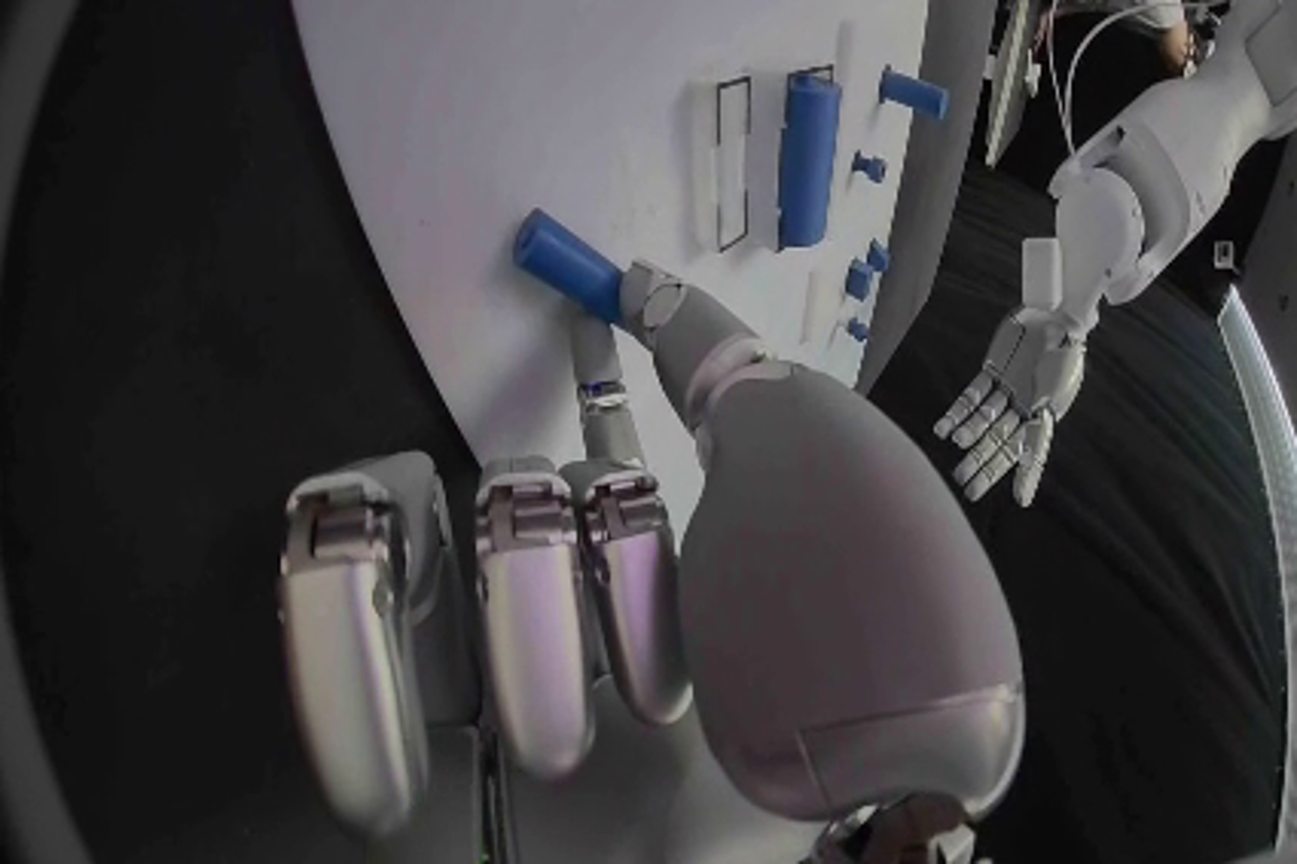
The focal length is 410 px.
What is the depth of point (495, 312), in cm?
11.9
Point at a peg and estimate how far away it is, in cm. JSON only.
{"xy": [569, 264], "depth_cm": 11.8}
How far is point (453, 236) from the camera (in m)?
0.099
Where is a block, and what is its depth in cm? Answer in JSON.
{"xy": [804, 151], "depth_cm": 16.1}
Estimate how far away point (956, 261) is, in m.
1.366
